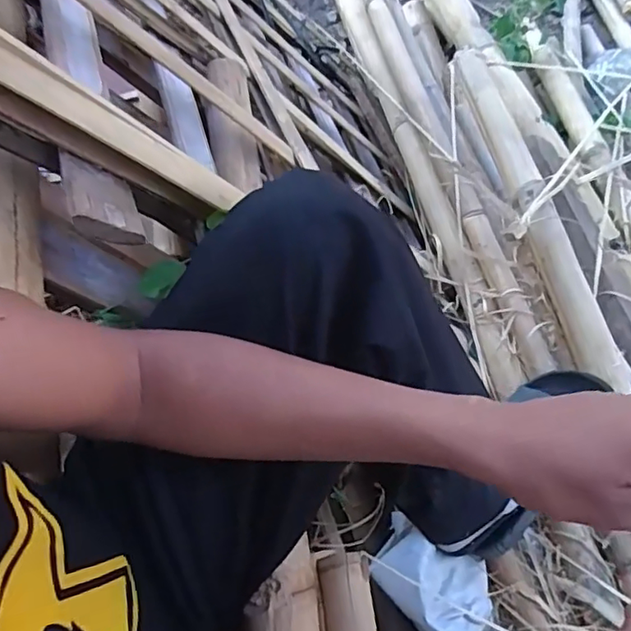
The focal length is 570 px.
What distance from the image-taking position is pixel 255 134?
60.6 cm

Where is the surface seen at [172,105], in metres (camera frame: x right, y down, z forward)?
(-0.142, -0.210, 0.573)

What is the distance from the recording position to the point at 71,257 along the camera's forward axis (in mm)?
445

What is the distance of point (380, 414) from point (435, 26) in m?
1.303

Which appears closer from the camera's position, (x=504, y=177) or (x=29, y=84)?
(x=29, y=84)

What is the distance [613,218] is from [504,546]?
0.556 m

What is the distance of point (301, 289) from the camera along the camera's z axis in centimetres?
35.6

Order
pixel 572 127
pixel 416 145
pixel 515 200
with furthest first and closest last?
1. pixel 572 127
2. pixel 416 145
3. pixel 515 200

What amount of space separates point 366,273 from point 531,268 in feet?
1.810

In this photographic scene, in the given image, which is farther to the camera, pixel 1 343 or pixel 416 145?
pixel 416 145

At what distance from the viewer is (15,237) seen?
38.1 centimetres

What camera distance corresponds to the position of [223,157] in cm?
63.1

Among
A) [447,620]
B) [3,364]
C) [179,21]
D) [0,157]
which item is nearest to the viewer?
[3,364]

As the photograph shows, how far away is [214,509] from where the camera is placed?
428 mm

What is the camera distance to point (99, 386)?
309 millimetres

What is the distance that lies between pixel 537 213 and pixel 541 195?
0.036 m

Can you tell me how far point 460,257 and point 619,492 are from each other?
58.6 cm

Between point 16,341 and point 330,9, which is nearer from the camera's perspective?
point 16,341

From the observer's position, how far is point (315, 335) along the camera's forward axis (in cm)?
36.3

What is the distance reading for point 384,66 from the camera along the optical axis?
3.444ft

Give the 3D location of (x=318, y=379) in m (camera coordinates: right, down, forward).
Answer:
(0.003, 0.039, 0.346)

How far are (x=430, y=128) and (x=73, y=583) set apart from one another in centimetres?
81.7

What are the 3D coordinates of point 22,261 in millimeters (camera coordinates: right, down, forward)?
(-188, -35, 376)
